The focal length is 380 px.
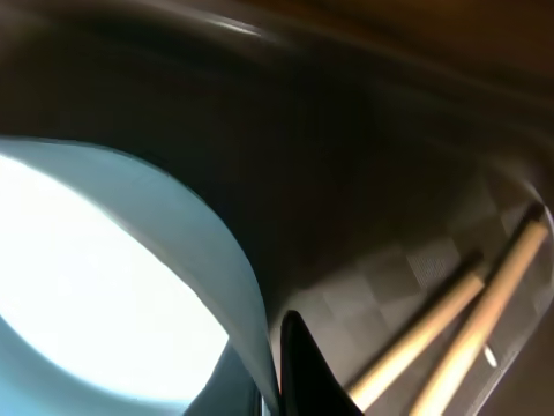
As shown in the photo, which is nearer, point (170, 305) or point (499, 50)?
point (499, 50)

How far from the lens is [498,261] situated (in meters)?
0.096

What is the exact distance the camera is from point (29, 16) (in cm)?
8.9

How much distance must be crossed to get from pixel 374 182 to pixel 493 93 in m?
0.033

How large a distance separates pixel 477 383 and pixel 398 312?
0.034m

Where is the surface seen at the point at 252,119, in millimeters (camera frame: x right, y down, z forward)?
(-6, -22, 91)

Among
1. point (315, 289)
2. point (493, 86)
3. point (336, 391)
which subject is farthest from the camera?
point (315, 289)

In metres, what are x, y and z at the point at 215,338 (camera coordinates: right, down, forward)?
(-0.018, 0.038, 0.111)

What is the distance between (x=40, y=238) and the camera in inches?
4.24

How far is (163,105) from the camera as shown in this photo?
9.3cm

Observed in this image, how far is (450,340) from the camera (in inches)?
4.15

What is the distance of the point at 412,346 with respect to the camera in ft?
0.352

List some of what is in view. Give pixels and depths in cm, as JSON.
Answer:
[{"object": "chopsticks", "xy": [477, 332], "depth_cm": 10.4}]

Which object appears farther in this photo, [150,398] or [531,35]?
[150,398]

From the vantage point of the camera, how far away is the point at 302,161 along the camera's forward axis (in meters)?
0.093

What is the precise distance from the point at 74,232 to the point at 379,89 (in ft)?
0.295

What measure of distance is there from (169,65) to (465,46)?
0.068 metres

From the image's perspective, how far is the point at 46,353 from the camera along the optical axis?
123 mm
